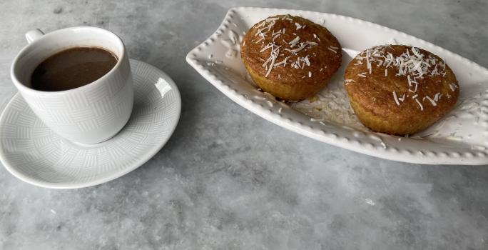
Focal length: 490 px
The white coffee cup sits 28 cm from the camera.
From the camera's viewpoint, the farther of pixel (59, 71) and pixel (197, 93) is pixel (197, 93).
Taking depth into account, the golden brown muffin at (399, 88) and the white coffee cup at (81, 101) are 20 cm apart.
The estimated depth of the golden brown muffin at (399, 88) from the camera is 32 cm.
